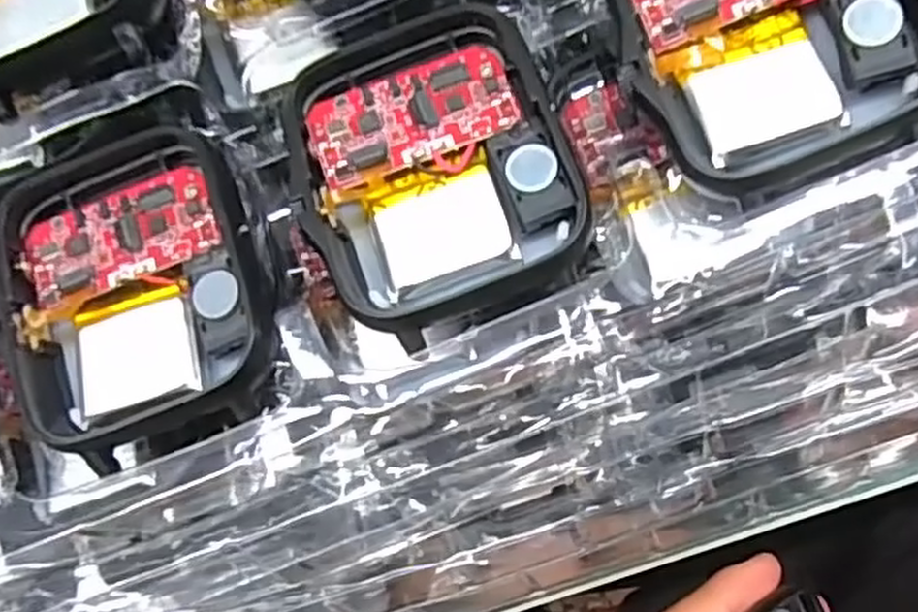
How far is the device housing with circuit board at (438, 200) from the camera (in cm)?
11.1
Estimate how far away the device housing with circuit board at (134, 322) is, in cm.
11.3
